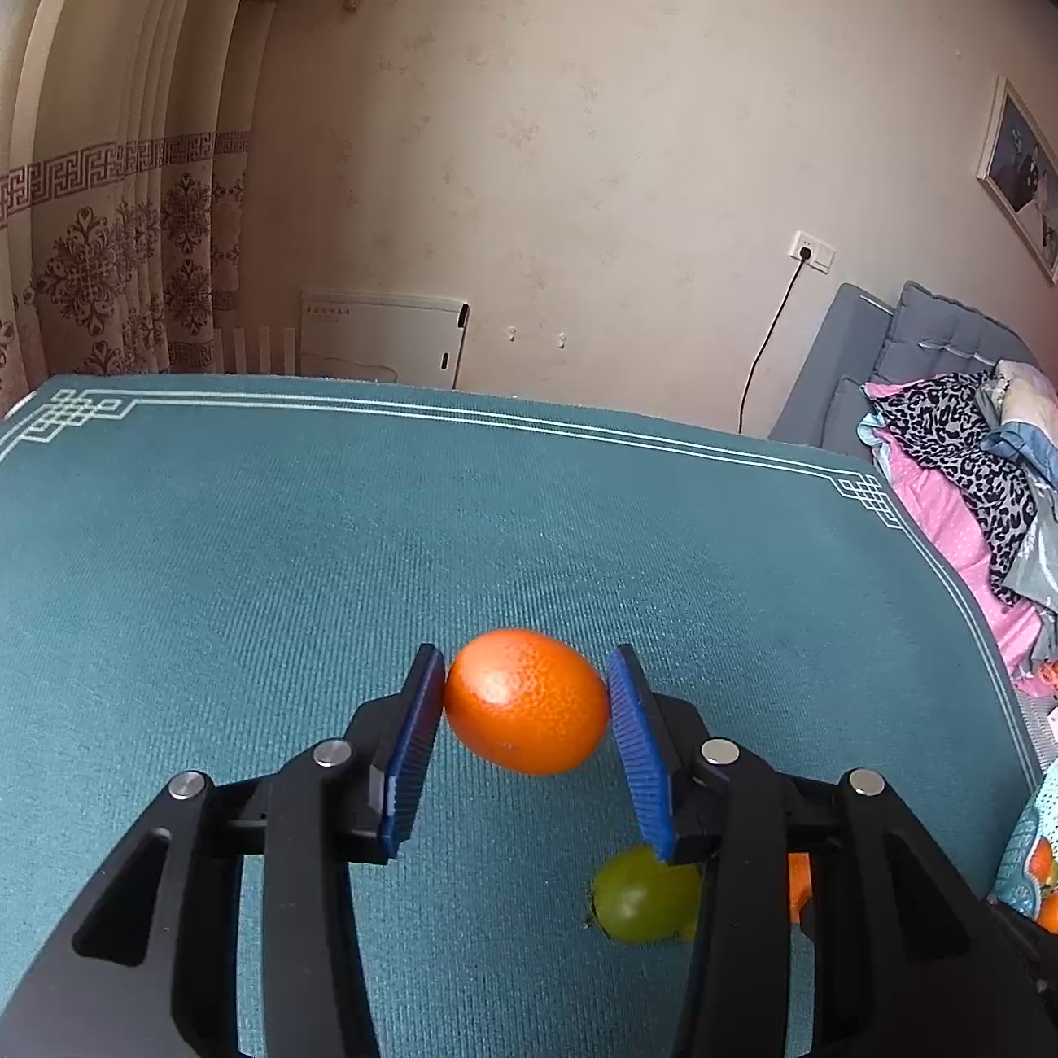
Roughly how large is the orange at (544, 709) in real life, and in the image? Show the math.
Actual size ~ 4.1 cm
Endpoints: (450, 670), (602, 734)
Size in the image = sqrt((602 - 450)**2 + (734 - 670)**2) = 165 px
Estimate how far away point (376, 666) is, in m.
0.180
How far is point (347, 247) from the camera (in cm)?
101.2
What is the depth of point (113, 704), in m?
0.131
